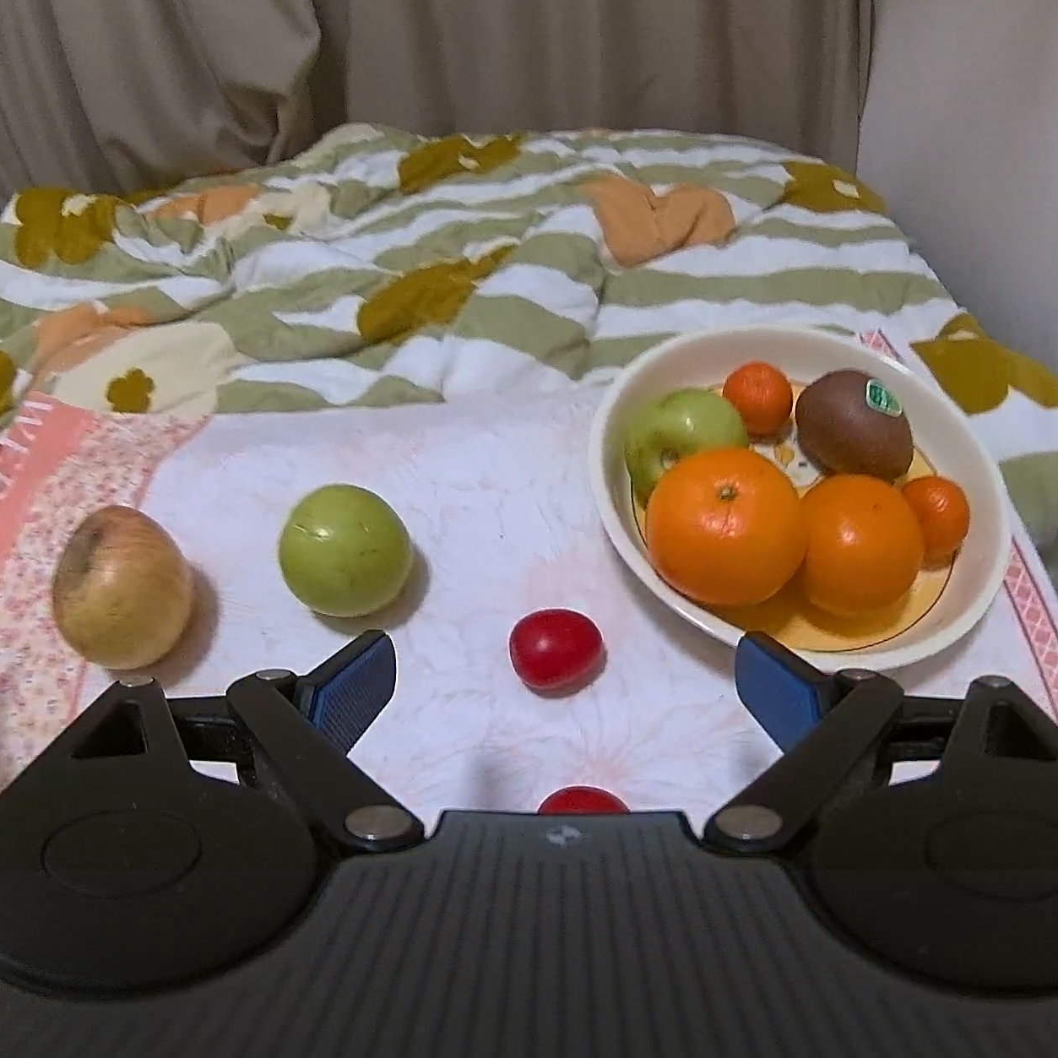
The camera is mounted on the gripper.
Compared with the spot now at the image centre, does the green apple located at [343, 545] slip out of the picture earlier or later when the camera turns left?

later

Reading the image from its left edge, does the small red tomato-like fruit located at [554, 643] come later than the kiwi?

no

If you stood in front of the camera facing into its lens, which hand would be on the side of the green apple: right or left?

right

When swapping the kiwi and the small red tomato-like fruit located at [554, 643], which object travels toward the left of the frame: the kiwi or the small red tomato-like fruit located at [554, 643]?

the kiwi

